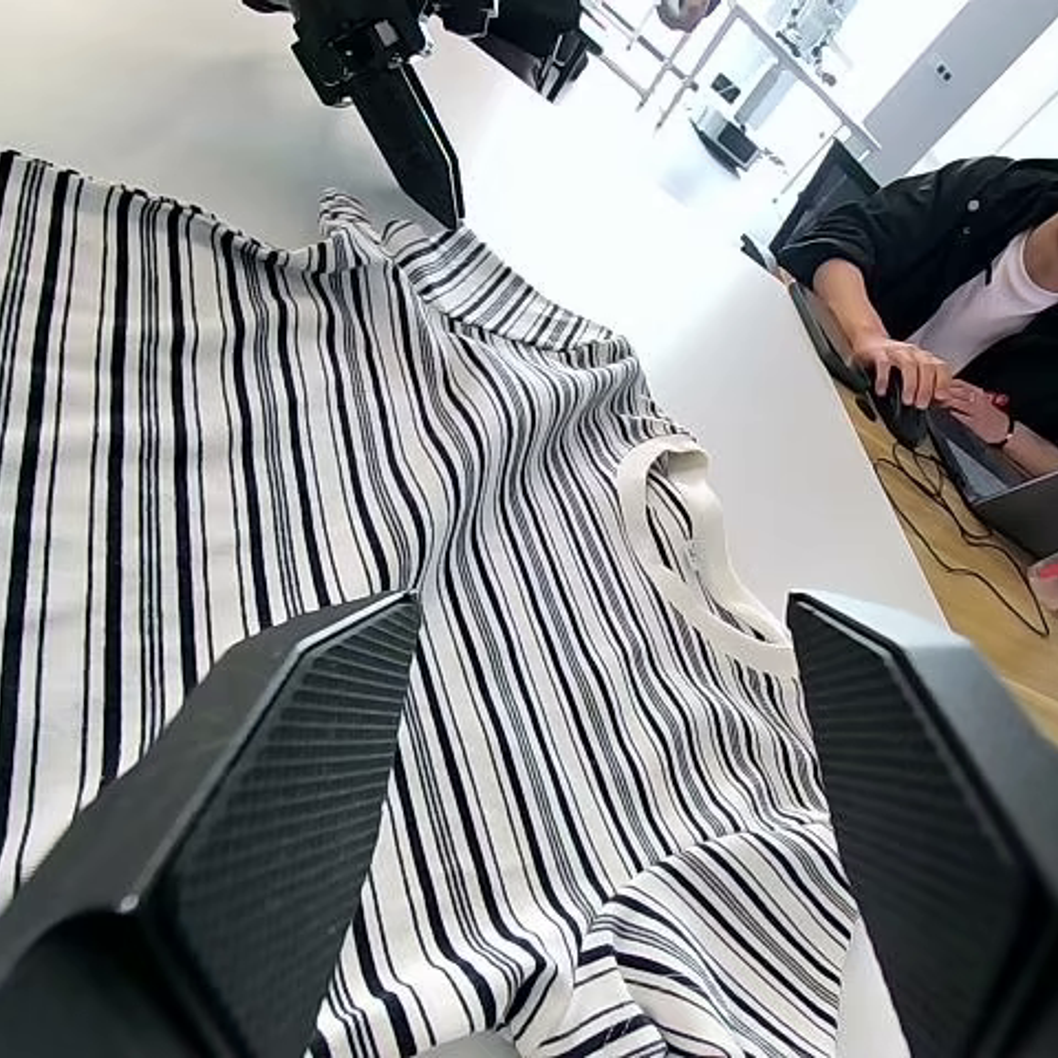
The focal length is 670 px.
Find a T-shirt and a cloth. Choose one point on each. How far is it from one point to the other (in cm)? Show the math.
T-shirt: pixel (992, 307), depth ≈ 88.6 cm
Cloth: pixel (913, 232), depth ≈ 89.8 cm
Difference across the image ≈ 14.5 cm
Depth difference = 89.8 − 88.6 = 1.2 cm
Straight-line distance = √(difference across the image² + depth difference²) = √(14.5² + 1.2²) = 14.5 cm
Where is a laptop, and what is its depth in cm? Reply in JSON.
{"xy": [1045, 512], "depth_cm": 72.3}
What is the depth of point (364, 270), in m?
0.298
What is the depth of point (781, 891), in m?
0.243
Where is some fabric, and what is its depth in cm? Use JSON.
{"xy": [199, 435], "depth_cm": 21.2}
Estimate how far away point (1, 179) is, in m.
0.217
